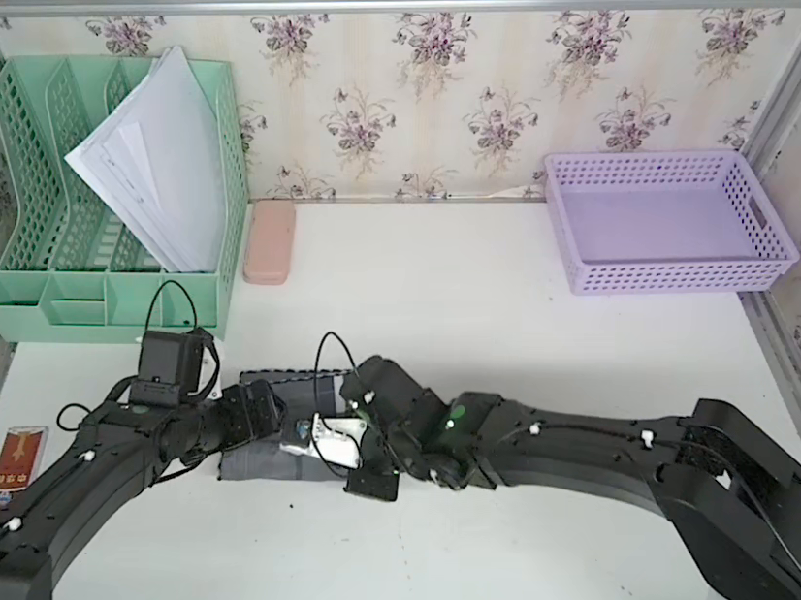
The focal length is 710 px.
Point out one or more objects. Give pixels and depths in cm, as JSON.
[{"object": "pink eraser block", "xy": [270, 234], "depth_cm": 118.1}, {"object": "purple plastic basket", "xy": [691, 218], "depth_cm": 119.8}, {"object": "green mesh file organizer", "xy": [72, 268], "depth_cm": 109.1}, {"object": "white paper sheets", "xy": [157, 158], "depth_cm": 96.6}]
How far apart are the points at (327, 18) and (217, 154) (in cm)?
25.3
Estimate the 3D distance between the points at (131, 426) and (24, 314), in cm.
47.3
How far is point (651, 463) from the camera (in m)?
0.502
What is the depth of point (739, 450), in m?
0.491
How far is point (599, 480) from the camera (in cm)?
53.6
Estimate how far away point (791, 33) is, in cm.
103.6
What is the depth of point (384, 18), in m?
1.026
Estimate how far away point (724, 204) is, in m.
1.219
